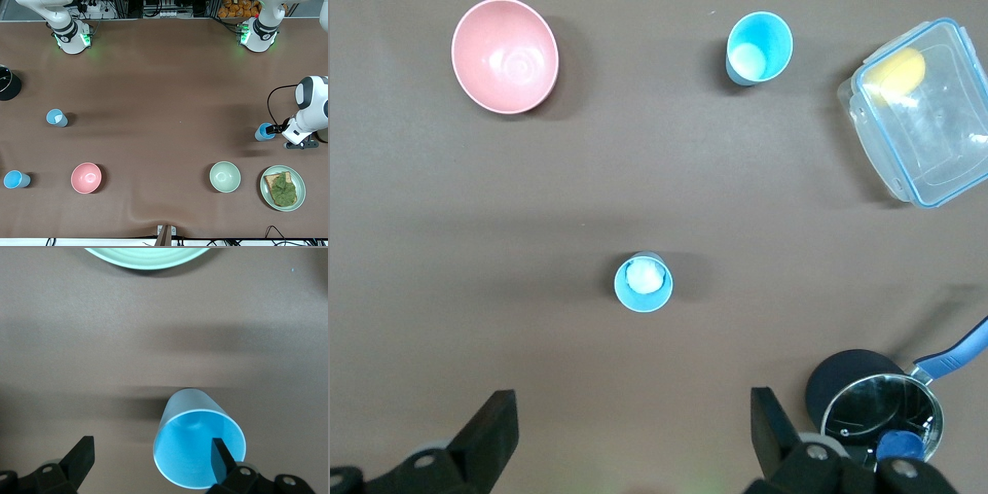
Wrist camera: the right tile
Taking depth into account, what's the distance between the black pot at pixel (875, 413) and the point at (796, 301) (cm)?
My estimate is 20.6 centimeters.

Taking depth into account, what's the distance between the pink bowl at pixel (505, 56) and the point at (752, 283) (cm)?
My estimate is 47.0 centimeters.

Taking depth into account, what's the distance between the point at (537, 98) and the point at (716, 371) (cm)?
My estimate is 48.0 centimeters.

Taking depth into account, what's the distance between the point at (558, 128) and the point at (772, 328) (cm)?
My estimate is 43.7 centimeters.

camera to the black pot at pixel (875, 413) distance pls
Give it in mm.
Maybe 598 millimeters.

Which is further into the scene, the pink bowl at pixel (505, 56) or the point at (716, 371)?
The point at (716, 371) is further away.

